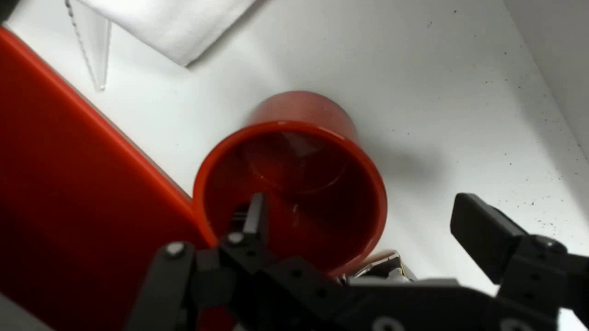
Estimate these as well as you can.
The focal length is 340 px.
Estimate depth: the surface at (x=448, y=58). Give it in metres. Answer in JSON.

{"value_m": 0.199}

which one is more distant the surface at (x=171, y=261) or the red tray near (x=69, y=183)
Answer in JSON.

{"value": "red tray near (x=69, y=183)"}

Estimate depth: the surface at (x=547, y=84). Give it in metres. Answer in JSON.

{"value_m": 0.199}

